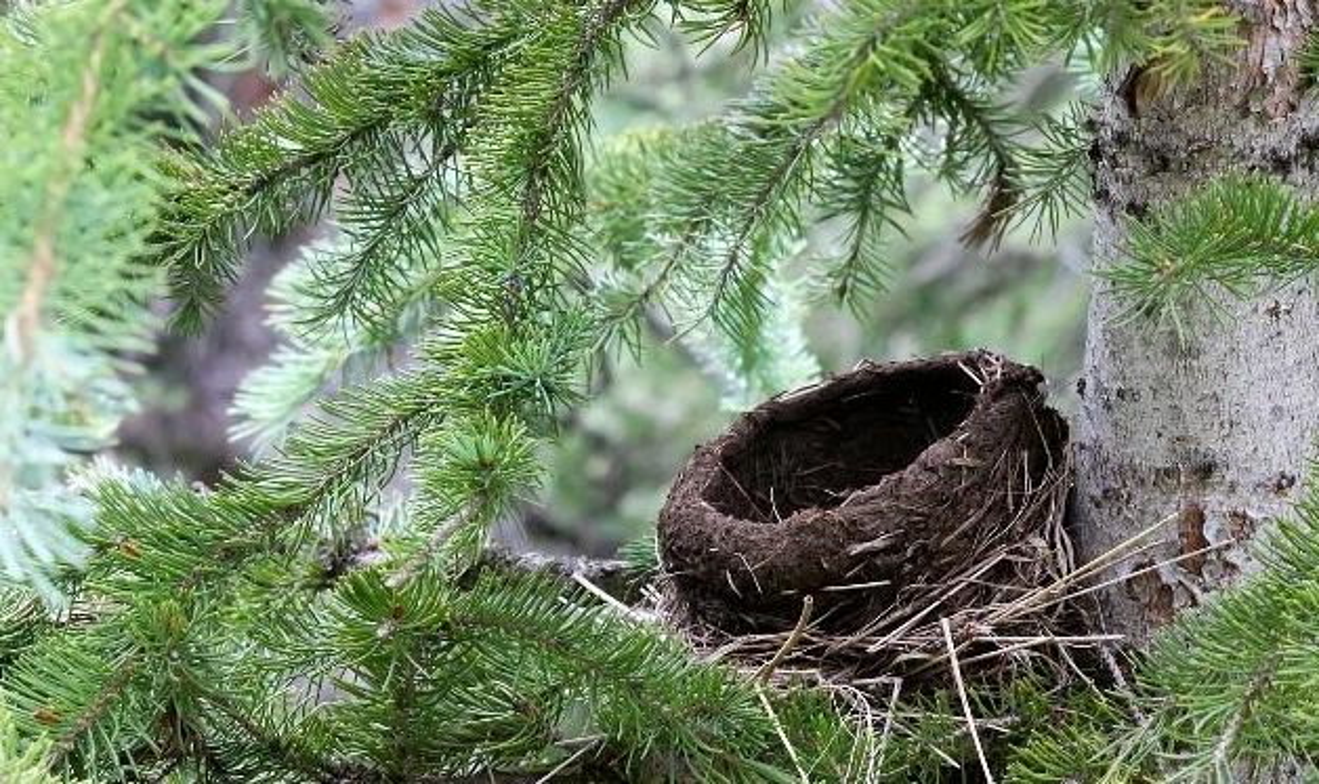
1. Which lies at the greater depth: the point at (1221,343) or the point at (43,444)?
The point at (1221,343)
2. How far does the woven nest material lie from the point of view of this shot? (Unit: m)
About 0.742 metres
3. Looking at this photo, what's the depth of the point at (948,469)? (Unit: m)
About 0.751 metres
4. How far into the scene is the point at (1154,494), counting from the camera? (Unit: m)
About 0.703 metres
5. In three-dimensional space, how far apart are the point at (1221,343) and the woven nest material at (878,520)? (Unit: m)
About 0.118 metres
